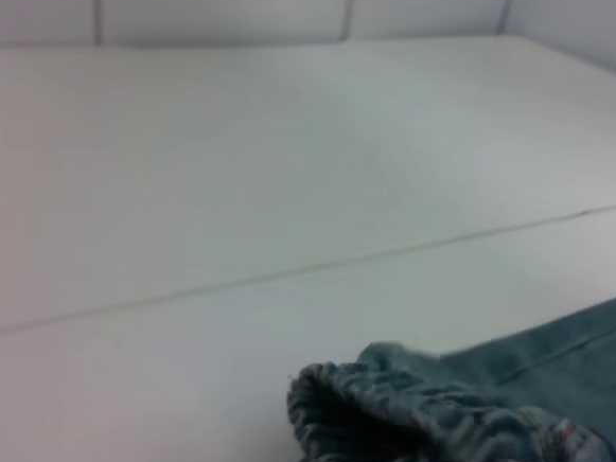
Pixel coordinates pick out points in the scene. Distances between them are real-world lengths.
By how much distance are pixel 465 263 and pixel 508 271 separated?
33mm

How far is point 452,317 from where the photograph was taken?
0.450 metres

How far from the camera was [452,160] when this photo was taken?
2.262 ft

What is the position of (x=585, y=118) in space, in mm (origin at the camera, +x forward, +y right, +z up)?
(863, 363, 148)

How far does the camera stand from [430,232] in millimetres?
549

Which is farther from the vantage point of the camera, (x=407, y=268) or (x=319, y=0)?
(x=319, y=0)

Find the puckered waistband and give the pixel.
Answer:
(389,430)

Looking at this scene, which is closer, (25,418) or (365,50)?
(25,418)

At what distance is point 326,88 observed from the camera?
0.853m

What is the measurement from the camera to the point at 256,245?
19.61 inches

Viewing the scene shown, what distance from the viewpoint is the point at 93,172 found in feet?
1.875

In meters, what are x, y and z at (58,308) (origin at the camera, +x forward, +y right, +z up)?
(0.408, -0.157, -0.049)

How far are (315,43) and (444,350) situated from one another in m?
0.726

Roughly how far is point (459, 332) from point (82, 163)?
36.2 centimetres

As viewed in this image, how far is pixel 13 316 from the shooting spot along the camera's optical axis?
0.397 meters

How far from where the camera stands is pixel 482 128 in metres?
0.782

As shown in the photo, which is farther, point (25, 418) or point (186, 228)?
point (186, 228)

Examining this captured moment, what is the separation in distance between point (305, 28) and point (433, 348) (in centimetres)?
71.6
